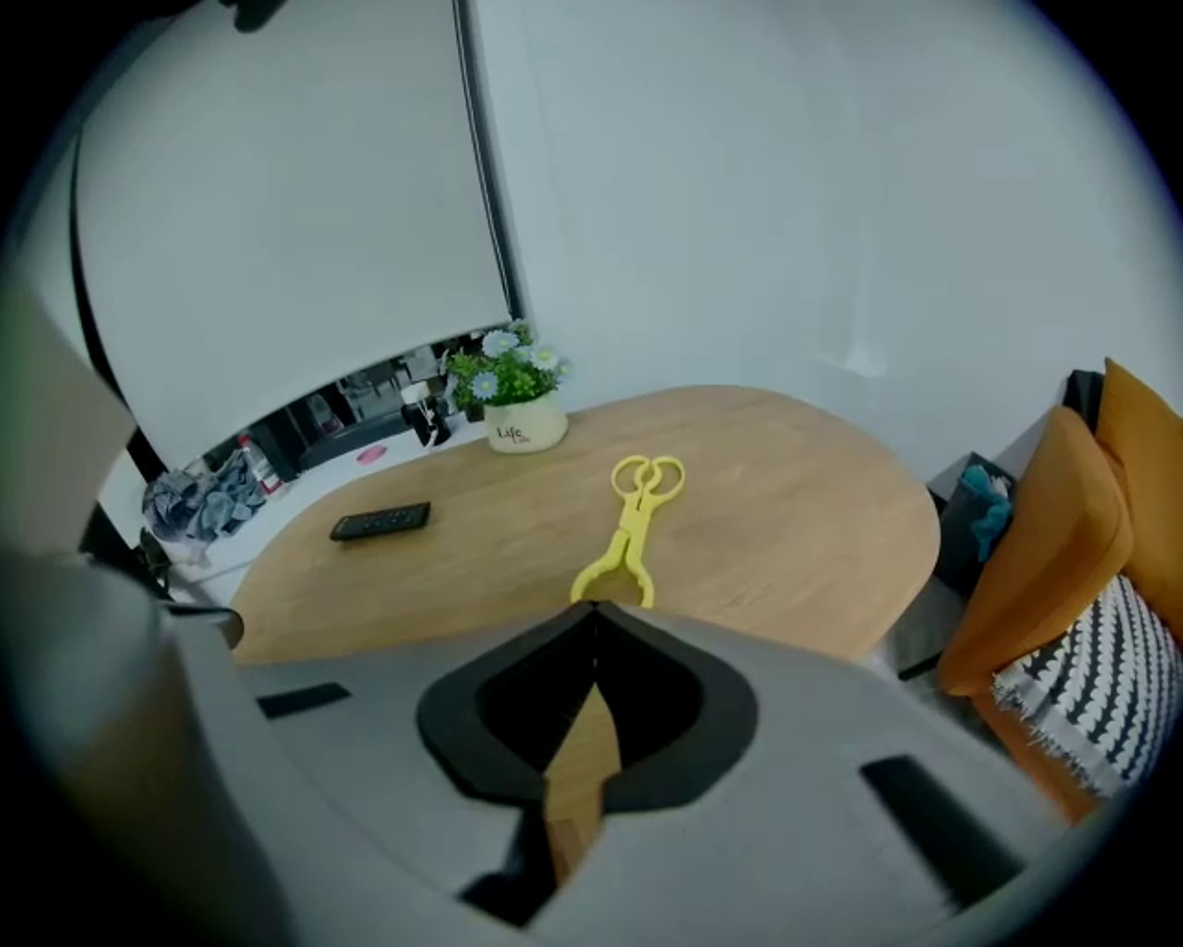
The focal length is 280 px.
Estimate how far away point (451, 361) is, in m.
0.34
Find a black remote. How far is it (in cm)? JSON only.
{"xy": [400, 518], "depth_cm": 29.5}
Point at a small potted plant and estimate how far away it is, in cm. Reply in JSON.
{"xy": [514, 372], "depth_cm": 33.0}
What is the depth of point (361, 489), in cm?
40.7
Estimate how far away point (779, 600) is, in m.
0.17
